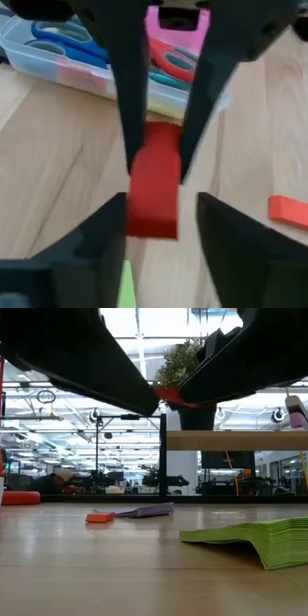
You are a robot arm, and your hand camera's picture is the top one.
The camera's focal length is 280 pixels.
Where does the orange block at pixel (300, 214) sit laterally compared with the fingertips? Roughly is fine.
It comes to 12 cm right.
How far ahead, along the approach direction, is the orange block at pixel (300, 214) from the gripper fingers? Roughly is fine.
Around 9 cm forward.
